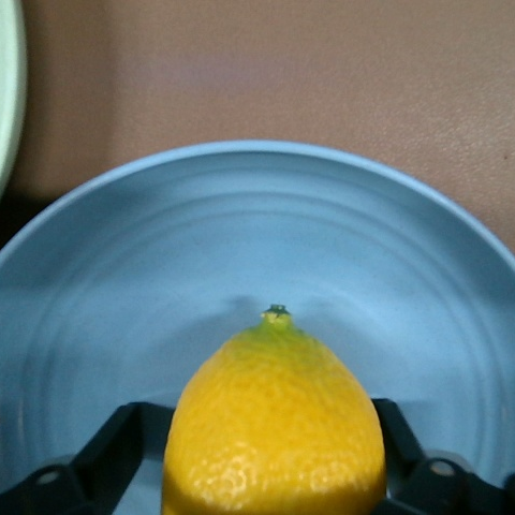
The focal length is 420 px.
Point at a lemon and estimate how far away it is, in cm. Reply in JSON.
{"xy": [276, 433], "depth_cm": 9.0}
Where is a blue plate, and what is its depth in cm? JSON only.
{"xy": [99, 310], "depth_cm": 13.2}
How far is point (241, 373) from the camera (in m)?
0.100
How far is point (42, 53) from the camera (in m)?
0.129
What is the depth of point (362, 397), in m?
0.106
